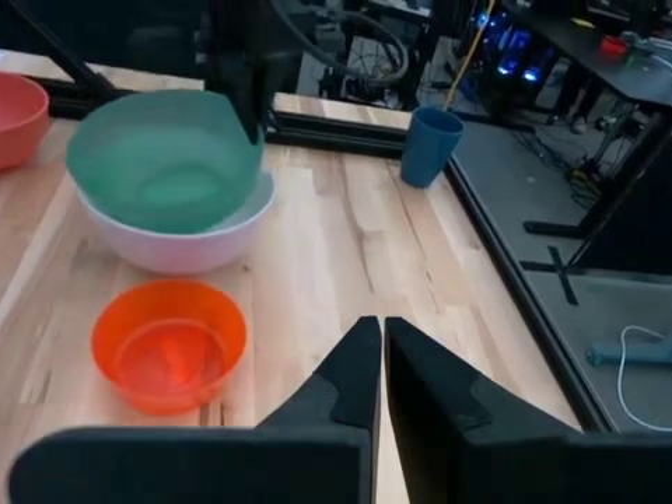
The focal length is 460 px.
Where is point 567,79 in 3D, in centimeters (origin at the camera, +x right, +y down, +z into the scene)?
(211.2, -157.8, 412.0)

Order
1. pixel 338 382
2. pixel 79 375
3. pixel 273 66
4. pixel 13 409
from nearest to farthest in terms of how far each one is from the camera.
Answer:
1. pixel 338 382
2. pixel 13 409
3. pixel 79 375
4. pixel 273 66

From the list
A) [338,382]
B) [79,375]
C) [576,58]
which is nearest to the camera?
[338,382]

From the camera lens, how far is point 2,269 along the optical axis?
424mm

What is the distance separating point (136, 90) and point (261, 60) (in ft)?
1.388

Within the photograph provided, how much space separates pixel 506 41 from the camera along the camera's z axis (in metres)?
3.611

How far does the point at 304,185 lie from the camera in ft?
2.097

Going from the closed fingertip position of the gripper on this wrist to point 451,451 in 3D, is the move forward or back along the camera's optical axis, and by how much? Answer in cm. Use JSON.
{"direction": "back", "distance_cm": 4.7}

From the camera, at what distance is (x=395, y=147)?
74.9cm

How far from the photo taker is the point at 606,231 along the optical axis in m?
2.167

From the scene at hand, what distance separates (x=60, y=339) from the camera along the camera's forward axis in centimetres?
38.5

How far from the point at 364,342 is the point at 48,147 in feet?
2.060

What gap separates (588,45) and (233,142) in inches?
118.62

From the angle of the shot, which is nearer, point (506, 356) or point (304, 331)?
point (304, 331)

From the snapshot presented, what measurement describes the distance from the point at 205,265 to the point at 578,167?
141.12 inches

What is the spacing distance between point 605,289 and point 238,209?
239.1cm

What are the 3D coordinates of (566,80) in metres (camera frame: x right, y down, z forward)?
(2.097, -1.563, 4.115)

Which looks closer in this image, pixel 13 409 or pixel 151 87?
pixel 13 409

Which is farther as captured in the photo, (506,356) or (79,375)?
(506,356)

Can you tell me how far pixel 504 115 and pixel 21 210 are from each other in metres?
3.987

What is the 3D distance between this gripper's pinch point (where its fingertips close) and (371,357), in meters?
0.030

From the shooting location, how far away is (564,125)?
403.8 centimetres

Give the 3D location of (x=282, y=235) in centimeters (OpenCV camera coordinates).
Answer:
(-6.5, -1.9, 55.0)

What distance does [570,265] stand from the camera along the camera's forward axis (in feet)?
7.611

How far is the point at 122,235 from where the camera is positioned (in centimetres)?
37.7

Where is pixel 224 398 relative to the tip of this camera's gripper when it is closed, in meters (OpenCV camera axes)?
(-0.105, 0.104, 0.271)

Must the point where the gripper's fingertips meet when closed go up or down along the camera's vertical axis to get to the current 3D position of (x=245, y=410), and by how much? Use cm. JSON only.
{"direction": "down", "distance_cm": 11.3}
